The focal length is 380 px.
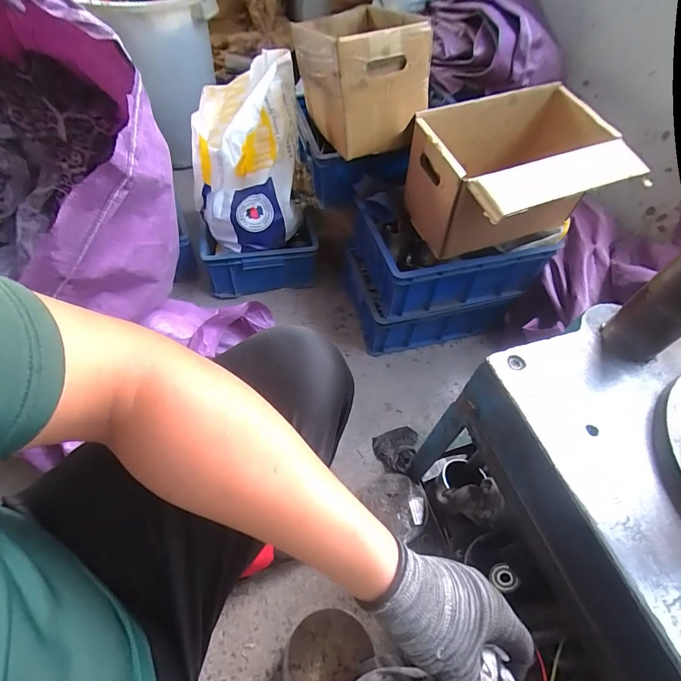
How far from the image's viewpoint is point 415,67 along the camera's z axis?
694mm

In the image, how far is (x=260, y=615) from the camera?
0.651 m

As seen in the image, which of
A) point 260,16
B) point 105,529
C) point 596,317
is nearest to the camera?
point 105,529

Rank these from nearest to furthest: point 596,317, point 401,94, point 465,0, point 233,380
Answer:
1. point 233,380
2. point 596,317
3. point 401,94
4. point 465,0

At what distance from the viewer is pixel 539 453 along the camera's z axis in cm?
40.1

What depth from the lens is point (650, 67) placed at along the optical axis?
2.830 feet

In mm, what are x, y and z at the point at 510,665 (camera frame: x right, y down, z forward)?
(137, 263, 308)

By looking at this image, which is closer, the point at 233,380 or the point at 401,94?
the point at 233,380

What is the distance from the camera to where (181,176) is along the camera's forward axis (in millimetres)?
1364

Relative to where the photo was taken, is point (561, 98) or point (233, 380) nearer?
point (233, 380)

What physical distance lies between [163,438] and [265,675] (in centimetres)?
58.5

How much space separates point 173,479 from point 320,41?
78.9 centimetres

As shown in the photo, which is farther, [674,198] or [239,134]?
[674,198]

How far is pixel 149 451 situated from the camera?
10.35 inches

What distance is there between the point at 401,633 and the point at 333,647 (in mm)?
452

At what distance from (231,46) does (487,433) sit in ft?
5.591

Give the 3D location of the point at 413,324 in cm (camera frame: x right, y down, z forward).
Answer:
(17.3, -3.8, 90.1)

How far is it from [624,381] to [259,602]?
66.2 cm

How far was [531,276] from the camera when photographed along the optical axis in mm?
875

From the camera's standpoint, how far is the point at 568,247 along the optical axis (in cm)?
86.1

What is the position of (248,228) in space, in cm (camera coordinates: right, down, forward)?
(-21.9, -26.6, 90.6)

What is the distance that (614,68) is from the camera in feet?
3.096

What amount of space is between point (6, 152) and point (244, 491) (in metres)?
0.686
